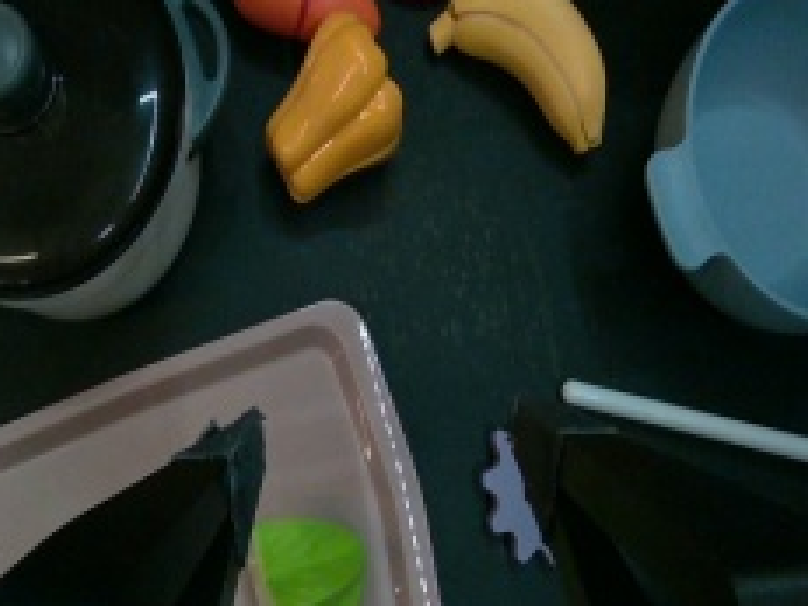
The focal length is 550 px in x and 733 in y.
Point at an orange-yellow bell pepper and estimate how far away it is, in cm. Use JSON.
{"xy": [344, 113], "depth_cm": 26.2}
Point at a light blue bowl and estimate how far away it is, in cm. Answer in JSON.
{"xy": [729, 169], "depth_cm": 30.6}
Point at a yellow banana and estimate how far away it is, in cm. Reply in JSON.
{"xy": [508, 15], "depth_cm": 28.8}
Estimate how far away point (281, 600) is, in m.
0.227
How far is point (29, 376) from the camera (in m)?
0.255
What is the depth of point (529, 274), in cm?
28.9
